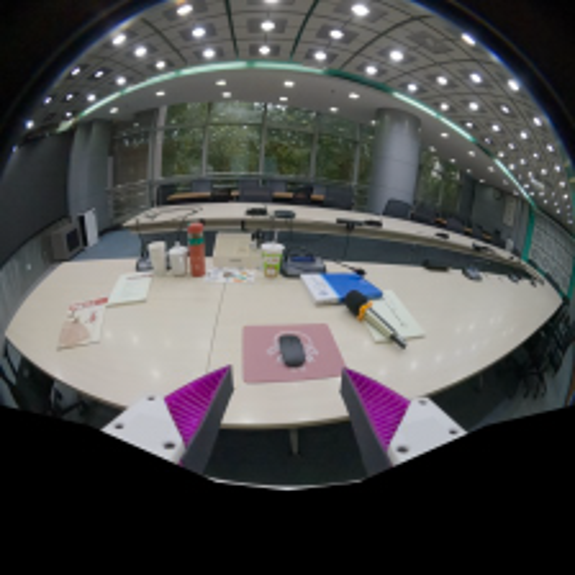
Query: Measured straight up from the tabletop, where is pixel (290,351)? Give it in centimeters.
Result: ~2 centimetres
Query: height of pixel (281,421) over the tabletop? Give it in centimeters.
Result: ~0 centimetres
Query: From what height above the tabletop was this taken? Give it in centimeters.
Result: ~43 centimetres
